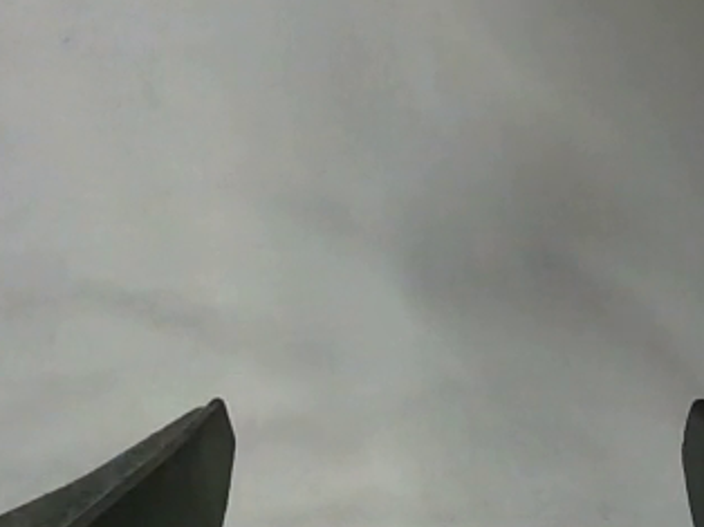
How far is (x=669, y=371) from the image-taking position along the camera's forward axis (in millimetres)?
163

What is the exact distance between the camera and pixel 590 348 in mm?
171

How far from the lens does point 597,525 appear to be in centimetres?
17.6

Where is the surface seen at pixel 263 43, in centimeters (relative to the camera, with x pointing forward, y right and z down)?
(19.7, -1.9, -4.7)

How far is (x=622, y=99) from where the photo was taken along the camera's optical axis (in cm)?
16.0

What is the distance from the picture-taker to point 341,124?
0.624 ft

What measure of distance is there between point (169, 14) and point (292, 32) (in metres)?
0.033

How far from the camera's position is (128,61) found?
216 millimetres

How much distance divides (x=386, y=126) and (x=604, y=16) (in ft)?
0.163

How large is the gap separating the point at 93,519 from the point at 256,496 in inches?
4.86

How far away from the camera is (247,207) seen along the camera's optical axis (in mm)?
206

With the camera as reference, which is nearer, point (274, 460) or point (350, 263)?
point (350, 263)

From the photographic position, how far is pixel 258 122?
0.201 metres

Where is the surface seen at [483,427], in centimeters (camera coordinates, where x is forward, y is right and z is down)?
(18.6, 2.8, 3.5)

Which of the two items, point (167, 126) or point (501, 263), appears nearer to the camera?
point (501, 263)

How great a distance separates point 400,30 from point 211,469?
0.310 feet

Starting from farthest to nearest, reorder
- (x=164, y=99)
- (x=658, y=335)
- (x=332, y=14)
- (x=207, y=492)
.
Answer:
(x=164, y=99) > (x=332, y=14) > (x=658, y=335) > (x=207, y=492)

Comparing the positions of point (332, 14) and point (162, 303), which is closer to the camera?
point (332, 14)

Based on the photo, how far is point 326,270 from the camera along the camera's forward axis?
0.198m

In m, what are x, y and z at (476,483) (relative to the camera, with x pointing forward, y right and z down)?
(0.189, 0.027, 0.048)

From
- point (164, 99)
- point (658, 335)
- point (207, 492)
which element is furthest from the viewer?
point (164, 99)

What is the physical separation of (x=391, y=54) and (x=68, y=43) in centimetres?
8.7
